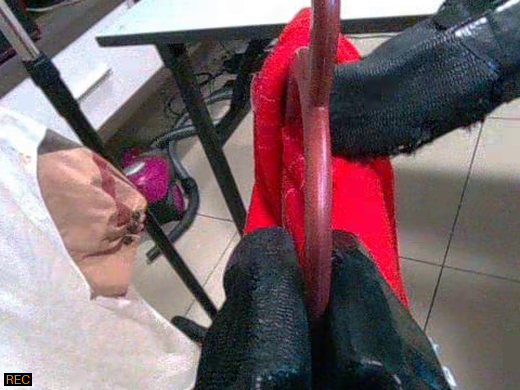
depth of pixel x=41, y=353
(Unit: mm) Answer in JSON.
{"estimate_mm": 530}
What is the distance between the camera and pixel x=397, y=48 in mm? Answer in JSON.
{"estimate_mm": 111}
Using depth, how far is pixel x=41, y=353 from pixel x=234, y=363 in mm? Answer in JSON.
{"estimate_mm": 567}
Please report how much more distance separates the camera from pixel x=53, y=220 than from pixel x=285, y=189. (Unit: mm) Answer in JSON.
{"estimate_mm": 297}
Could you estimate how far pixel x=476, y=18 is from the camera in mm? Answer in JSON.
{"estimate_mm": 109}
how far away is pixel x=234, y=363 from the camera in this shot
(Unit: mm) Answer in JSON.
{"estimate_mm": 59}
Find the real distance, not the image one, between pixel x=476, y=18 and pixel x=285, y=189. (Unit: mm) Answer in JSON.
{"estimate_mm": 64}
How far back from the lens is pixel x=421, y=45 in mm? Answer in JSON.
{"estimate_mm": 109}
